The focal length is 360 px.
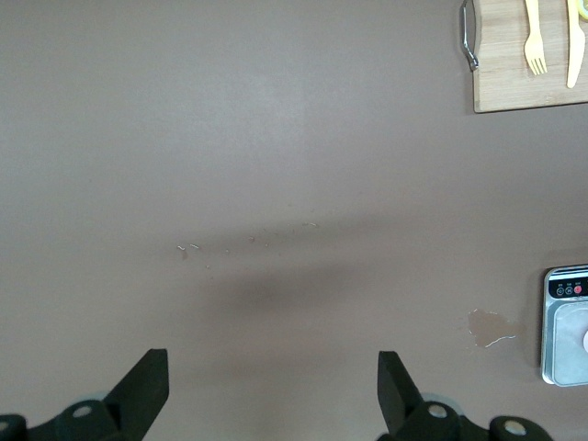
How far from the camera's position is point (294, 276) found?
21.99 inches

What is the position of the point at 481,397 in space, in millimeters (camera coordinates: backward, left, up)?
(-616, -323, -302)

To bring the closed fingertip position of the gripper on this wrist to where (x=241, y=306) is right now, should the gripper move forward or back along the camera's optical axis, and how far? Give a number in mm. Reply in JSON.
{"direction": "forward", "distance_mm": 398}

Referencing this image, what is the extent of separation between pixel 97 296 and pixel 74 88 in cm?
30.5

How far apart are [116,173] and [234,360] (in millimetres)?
343

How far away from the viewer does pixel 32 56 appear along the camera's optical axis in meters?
0.481

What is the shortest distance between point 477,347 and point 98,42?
74.6 centimetres

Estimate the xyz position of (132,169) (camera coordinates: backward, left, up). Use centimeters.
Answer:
(-51.6, 23.9, 8.0)

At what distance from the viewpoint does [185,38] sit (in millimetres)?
488

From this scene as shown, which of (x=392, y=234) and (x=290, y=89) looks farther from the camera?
(x=392, y=234)

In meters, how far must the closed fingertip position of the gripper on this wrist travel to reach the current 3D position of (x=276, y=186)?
0.387

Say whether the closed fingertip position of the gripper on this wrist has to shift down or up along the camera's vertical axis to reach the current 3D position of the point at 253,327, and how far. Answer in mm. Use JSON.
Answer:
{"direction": "down", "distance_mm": 102}

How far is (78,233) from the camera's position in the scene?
0.527 m

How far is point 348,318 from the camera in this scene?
0.576 meters

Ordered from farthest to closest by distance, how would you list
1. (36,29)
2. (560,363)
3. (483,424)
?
(483,424) > (560,363) > (36,29)

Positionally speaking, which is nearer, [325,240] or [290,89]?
[290,89]

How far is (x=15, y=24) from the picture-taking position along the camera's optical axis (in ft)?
1.554

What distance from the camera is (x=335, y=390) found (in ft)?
1.960

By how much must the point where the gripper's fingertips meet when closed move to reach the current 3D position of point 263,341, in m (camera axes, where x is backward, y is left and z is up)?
(-0.410, 0.044, -0.126)

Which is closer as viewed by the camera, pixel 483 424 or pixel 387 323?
pixel 387 323

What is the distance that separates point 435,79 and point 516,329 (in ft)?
1.418

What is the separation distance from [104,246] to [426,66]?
546mm

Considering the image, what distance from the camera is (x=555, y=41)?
0.515m

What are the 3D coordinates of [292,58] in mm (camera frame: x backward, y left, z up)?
(-501, 6, 235)

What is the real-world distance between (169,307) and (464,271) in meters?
0.474

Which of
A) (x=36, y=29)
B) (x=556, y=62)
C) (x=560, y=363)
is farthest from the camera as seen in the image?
(x=560, y=363)

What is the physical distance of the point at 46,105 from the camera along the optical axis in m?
0.493
